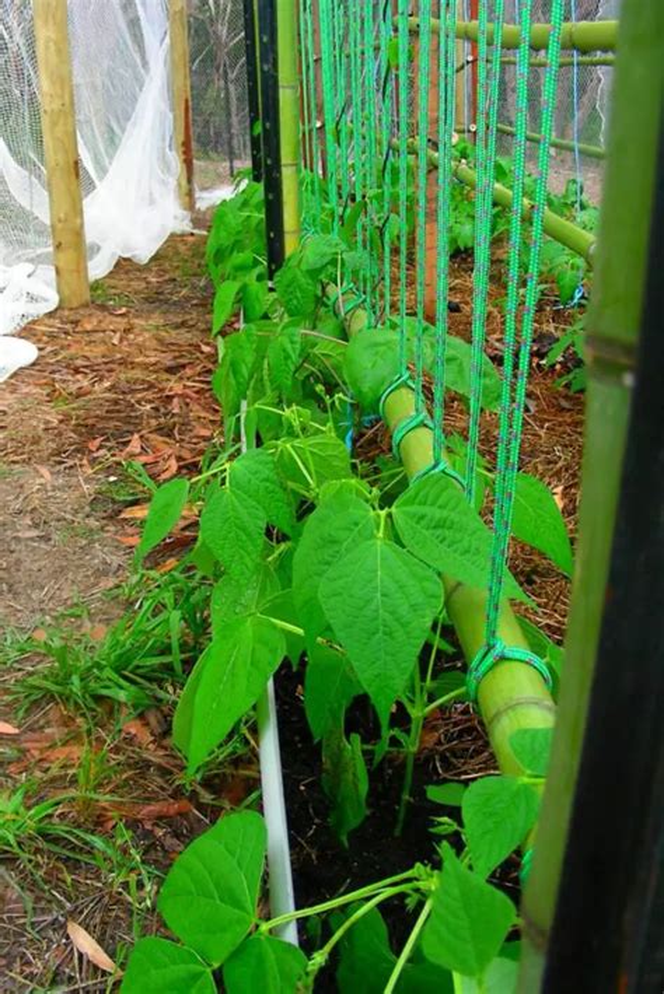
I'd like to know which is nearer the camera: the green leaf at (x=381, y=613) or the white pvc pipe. the green leaf
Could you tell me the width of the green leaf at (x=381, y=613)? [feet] 0.3 ft
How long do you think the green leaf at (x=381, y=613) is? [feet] 0.5 ft
